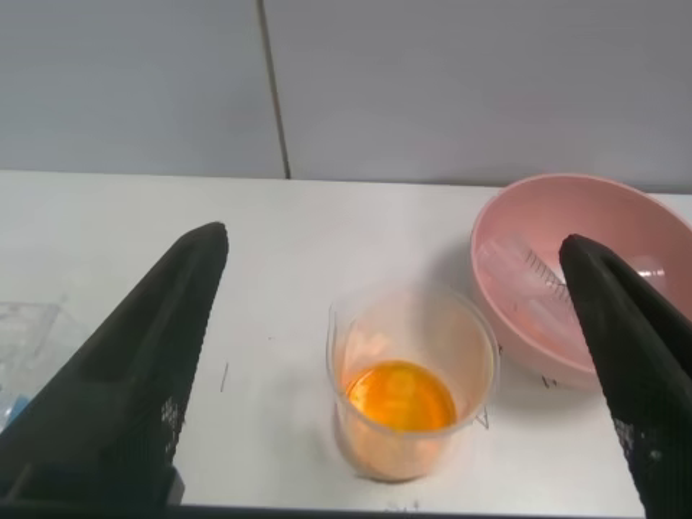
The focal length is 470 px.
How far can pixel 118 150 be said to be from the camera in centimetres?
41.4

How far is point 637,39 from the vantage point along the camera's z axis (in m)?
0.306

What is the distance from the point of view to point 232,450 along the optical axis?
293 mm

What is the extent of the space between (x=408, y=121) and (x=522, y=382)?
0.212 m

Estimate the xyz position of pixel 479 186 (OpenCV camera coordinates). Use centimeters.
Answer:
(12.1, -6.6, 42.1)

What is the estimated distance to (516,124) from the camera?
36.7cm

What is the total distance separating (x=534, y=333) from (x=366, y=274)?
13.0 cm

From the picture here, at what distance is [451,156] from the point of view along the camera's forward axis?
1.304 feet

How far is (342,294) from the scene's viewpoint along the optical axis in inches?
14.08

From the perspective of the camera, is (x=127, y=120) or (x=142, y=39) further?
(x=127, y=120)

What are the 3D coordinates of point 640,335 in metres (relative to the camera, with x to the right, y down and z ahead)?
(0.056, 0.014, 0.087)

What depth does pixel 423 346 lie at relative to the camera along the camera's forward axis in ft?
1.082

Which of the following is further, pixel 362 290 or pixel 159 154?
pixel 159 154

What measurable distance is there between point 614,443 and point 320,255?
242mm

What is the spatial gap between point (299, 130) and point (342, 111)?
0.133 ft

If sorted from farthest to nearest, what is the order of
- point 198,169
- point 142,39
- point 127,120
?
1. point 198,169
2. point 127,120
3. point 142,39

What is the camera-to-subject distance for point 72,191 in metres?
0.429
